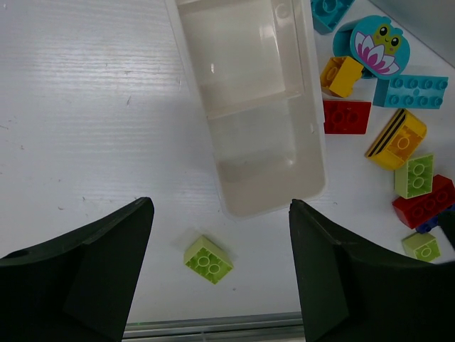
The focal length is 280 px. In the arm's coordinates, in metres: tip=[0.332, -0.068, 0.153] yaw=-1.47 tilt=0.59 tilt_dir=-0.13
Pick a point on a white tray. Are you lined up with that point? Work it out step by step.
White tray: at (247, 50)
Going straight down, the gripper lands at: (201, 148)
Offset right in the picture ≈ 0.043 m
Offset up in the picture ≈ 0.091 m
Picture right, in the arm's axes = (cos(yaw), sin(yaw)) = (cos(-1.47), sin(-1.47)) = (0.101, -0.995)
Picture up, in the arm's axes = (-sin(yaw), cos(yaw)) = (0.995, 0.101)
Move = offset right × picture right + offset up × picture up = 0.043 × (0.101, -0.995) + 0.091 × (0.995, 0.101) = (0.095, -0.034) m
Goal = tip + move = (0.332, -0.068) + (0.095, -0.034) = (0.427, -0.102) m
Length of the move = √(0.095² + (-0.034)²) = 0.101 m
Lined up (within 0.02 m)? 0.101 ≥ 0.02, so no
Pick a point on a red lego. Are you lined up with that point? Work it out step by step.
Red lego: at (346, 117)
Going straight down, the gripper lands at: (201, 148)
Offset right in the picture ≈ 0.141 m
Offset up in the picture ≈ 0.032 m
Picture right, in the arm's axes = (cos(yaw), sin(yaw)) = (cos(-1.47), sin(-1.47)) = (0.101, -0.995)
Picture up, in the arm's axes = (-sin(yaw), cos(yaw)) = (0.995, 0.101)
Move = offset right × picture right + offset up × picture up = 0.141 × (0.101, -0.995) + 0.032 × (0.995, 0.101) = (0.046, -0.137) m
Goal = tip + move = (0.332, -0.068) + (0.046, -0.137) = (0.378, -0.205) m
Length of the move = √(0.046² + (-0.137)²) = 0.145 m
Lined up (within 0.02 m)? 0.145 ≥ 0.02, so no
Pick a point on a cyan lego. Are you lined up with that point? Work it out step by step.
Cyan lego: at (407, 90)
Going straight down, the gripper lands at: (201, 148)
Offset right in the picture ≈ 0.202 m
Offset up in the picture ≈ 0.058 m
Picture right, in the arm's axes = (cos(yaw), sin(yaw)) = (cos(-1.47), sin(-1.47)) = (0.101, -0.995)
Picture up, in the arm's axes = (-sin(yaw), cos(yaw)) = (0.995, 0.101)
Move = offset right × picture right + offset up × picture up = 0.202 × (0.101, -0.995) + 0.058 × (0.995, 0.101) = (0.078, -0.195) m
Goal = tip + move = (0.332, -0.068) + (0.078, -0.195) = (0.410, -0.263) m
Length of the move = √(0.078² + (-0.195)²) = 0.210 m
Lined up (within 0.02 m)? 0.210 ≥ 0.02, so no
